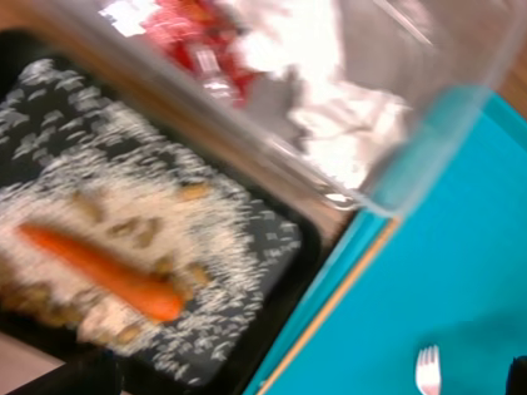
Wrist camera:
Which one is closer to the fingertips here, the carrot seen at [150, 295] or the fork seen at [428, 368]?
The carrot.
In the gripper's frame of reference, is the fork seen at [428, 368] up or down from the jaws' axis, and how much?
0.230 meters down.
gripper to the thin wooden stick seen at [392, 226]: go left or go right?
Right.
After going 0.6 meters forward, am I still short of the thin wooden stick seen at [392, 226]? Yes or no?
No.
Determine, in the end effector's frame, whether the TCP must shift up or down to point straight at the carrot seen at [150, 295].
Down.
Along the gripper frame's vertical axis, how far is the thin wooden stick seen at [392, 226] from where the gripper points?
0.094 meters down.
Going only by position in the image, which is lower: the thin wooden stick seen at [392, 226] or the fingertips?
The fingertips.
